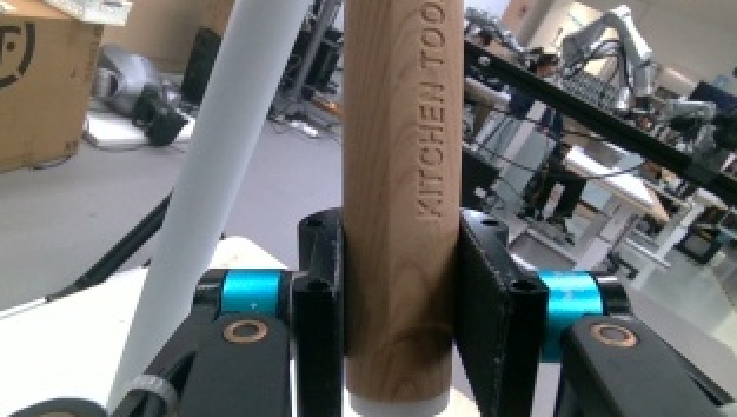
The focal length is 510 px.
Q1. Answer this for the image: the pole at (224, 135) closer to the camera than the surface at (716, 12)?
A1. Yes.

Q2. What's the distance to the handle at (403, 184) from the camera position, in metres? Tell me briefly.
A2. Somewhere near 0.08 m.

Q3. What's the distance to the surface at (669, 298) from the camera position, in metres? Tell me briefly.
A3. Looks like 4.23 m.

